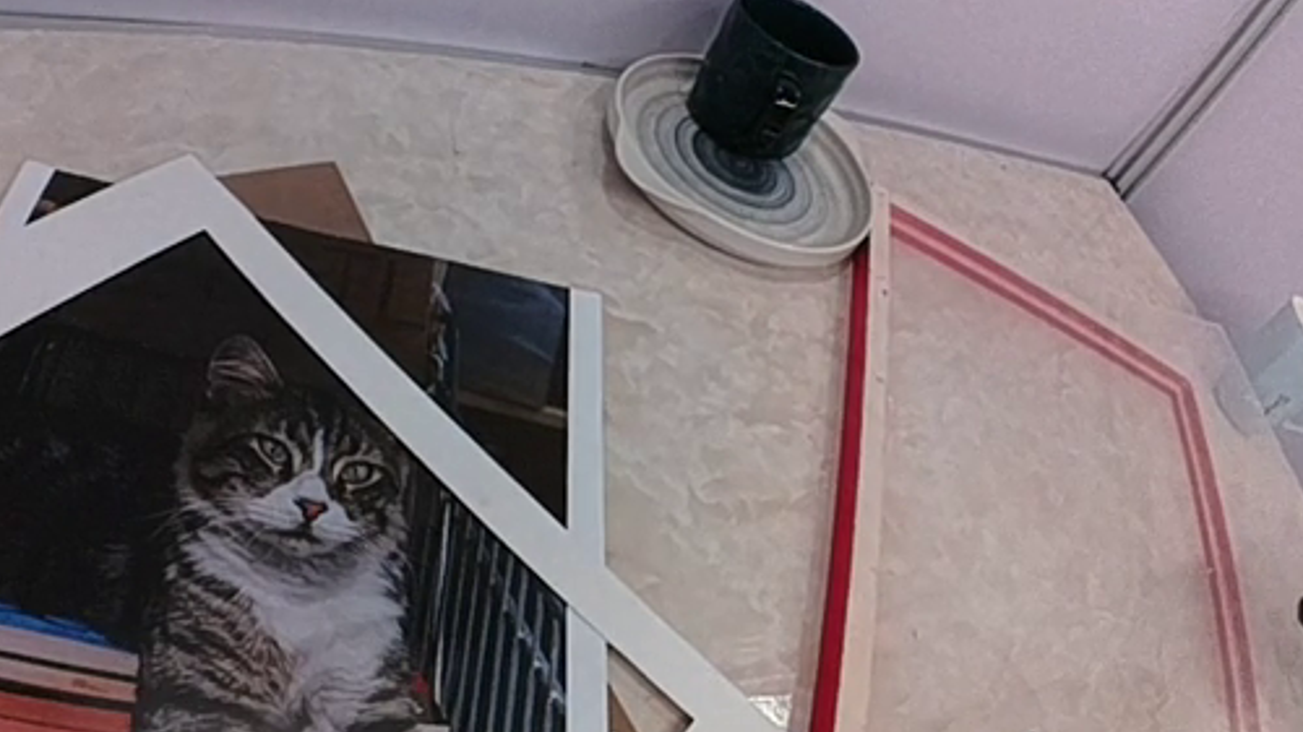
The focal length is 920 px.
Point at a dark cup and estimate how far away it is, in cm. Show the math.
Position in the image: (775, 66)
Edge pixels: (714, 40), (821, 114)
Apparent size = sqrt((821 - 714)**2 + (114 - 40)**2) = 130 px
Physical size ~ 8.1 cm
Depth = focal length * physical size / apparent size = 920 * 8.1 / 130 = 57.3 cm
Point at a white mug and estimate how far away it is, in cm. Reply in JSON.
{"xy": [1296, 360], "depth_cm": 60.1}
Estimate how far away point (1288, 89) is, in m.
0.733
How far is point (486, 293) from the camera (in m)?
0.441
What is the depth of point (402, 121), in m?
0.504
